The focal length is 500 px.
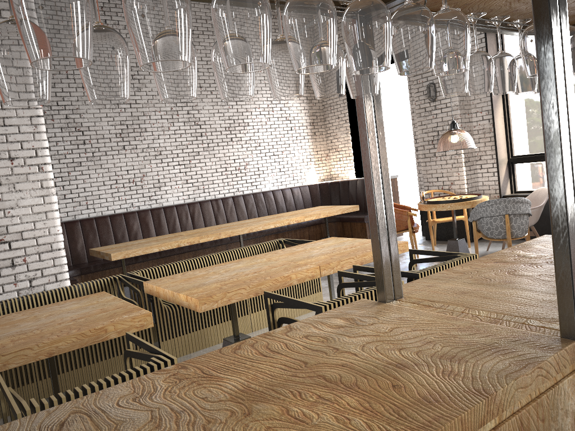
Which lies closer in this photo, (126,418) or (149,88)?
(126,418)

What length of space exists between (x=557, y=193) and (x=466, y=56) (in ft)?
1.21

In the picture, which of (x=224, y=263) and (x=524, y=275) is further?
(x=224, y=263)

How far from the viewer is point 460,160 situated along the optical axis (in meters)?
7.85

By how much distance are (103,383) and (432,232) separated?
20.0ft

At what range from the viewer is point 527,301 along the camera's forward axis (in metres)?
1.44

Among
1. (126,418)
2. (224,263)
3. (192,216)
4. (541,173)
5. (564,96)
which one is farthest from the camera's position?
(192,216)

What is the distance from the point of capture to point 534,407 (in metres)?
1.00

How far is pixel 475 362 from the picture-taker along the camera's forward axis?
1.07 metres

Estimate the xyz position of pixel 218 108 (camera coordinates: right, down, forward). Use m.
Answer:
(-1.30, -1.81, 9.32)

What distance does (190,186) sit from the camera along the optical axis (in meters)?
8.97

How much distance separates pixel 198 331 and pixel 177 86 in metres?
3.70

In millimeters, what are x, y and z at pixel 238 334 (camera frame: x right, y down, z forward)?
(-377, 1000, 3863)

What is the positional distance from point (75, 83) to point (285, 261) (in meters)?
5.56

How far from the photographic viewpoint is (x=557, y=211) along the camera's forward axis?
1116 millimetres

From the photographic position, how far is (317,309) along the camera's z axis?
2799mm

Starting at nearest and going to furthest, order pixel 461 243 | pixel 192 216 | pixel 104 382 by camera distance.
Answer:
pixel 104 382, pixel 461 243, pixel 192 216

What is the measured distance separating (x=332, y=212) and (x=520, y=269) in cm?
623

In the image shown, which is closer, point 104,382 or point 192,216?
point 104,382

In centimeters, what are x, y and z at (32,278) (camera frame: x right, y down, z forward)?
(-218, 63, 426)

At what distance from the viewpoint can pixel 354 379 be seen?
3.49ft

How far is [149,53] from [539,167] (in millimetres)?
7894

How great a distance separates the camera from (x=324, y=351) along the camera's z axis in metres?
1.24
